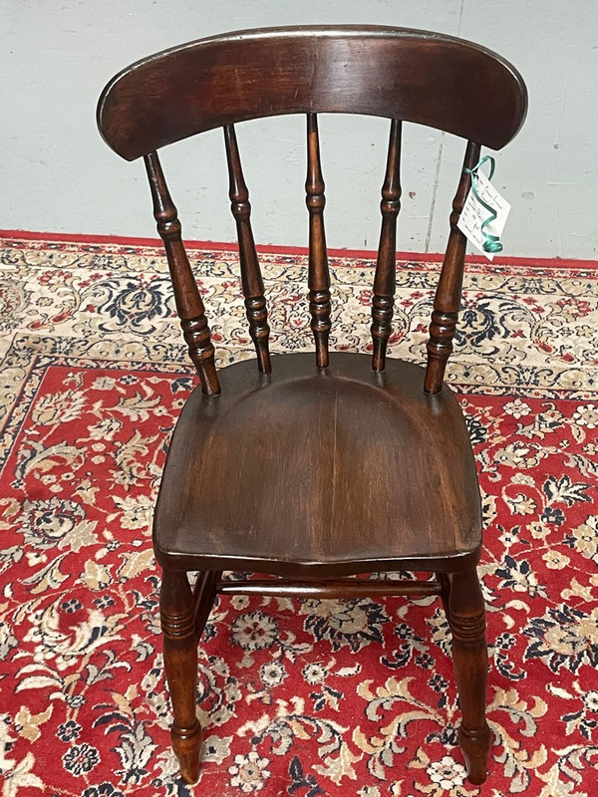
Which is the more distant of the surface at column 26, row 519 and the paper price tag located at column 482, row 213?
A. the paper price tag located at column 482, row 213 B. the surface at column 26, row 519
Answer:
B.
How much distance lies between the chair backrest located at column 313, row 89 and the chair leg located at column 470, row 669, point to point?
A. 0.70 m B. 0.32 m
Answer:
A.
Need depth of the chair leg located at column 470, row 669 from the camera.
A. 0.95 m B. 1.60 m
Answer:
B.
